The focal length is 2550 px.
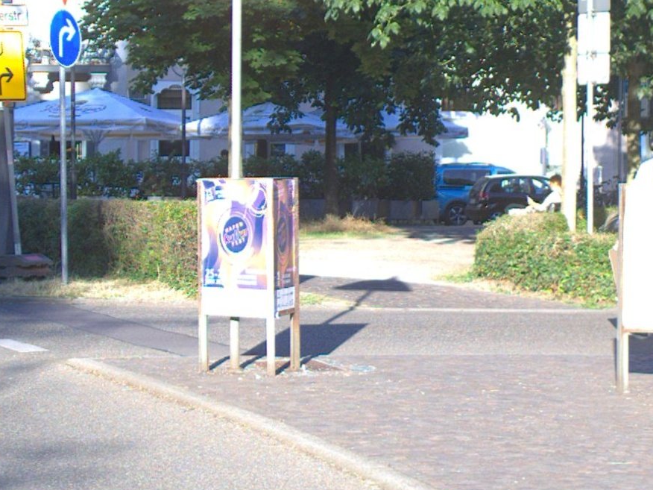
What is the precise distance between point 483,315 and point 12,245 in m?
5.58

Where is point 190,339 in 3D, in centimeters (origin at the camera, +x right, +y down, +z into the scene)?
(-113, 79, 2126)

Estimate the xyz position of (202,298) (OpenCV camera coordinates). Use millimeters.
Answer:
(-1232, 530, 25363)

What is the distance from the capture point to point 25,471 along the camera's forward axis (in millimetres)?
12567

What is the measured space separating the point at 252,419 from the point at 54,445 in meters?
1.31

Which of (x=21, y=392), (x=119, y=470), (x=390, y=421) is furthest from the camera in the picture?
(x=21, y=392)

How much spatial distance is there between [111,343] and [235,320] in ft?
9.18

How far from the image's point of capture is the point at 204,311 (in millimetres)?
24767

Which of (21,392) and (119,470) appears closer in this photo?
(119,470)

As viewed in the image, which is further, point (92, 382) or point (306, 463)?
point (92, 382)

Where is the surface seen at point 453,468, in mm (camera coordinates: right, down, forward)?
(613, 1072, 12380)

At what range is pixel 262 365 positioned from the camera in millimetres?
18507

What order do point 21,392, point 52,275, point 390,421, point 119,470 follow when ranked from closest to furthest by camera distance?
1. point 119,470
2. point 390,421
3. point 21,392
4. point 52,275

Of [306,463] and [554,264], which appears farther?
[554,264]

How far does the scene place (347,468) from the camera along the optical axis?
1243 cm

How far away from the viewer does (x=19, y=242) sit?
27.5 metres

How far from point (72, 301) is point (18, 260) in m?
2.14

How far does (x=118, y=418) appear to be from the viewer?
15.1 m

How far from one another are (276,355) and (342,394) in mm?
3513

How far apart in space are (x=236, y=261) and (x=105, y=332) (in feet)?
11.5

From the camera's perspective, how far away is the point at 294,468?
41.9 ft

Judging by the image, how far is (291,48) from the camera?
4167cm

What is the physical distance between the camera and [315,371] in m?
17.0
